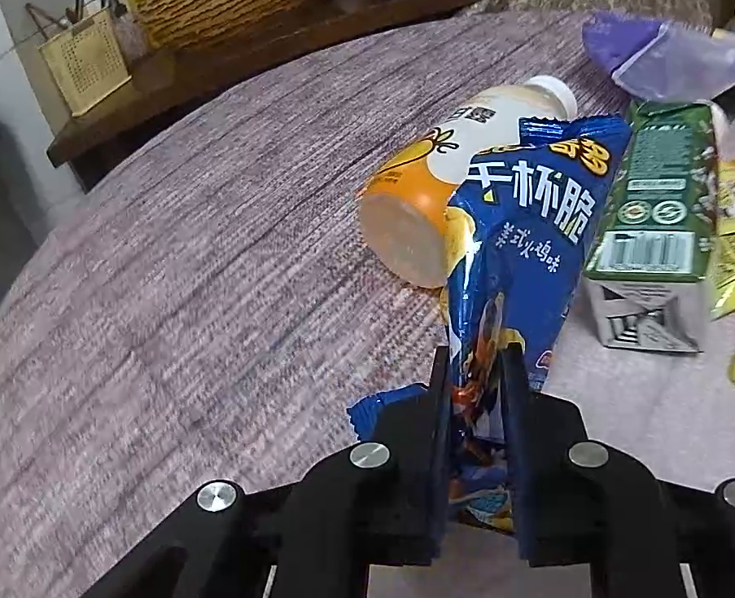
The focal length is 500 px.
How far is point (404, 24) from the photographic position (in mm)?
694

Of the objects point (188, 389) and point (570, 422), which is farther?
point (188, 389)

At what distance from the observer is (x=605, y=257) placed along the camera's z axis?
15.7 centimetres

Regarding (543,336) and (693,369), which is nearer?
(543,336)

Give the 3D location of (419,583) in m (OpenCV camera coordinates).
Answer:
(0.012, 0.095, 0.148)

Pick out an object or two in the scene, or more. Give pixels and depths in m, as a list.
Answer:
- tabletop (168, 274): 0.304 m
- blue snack bag (519, 223): 0.127 m

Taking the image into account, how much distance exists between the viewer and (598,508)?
65 millimetres

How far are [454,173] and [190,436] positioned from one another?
164mm

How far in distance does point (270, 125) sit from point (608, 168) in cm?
34.0

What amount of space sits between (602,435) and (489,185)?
0.101m

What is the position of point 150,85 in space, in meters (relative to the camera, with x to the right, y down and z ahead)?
(-0.380, -0.333, 0.731)

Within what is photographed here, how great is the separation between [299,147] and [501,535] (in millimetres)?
309

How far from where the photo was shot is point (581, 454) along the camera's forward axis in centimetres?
7.3

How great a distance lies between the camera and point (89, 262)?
1.137 ft

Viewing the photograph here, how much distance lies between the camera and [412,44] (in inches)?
18.77

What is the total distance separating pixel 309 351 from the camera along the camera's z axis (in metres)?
0.231

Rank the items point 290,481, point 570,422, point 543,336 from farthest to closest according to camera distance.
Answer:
1. point 290,481
2. point 543,336
3. point 570,422

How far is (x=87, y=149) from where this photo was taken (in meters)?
0.719
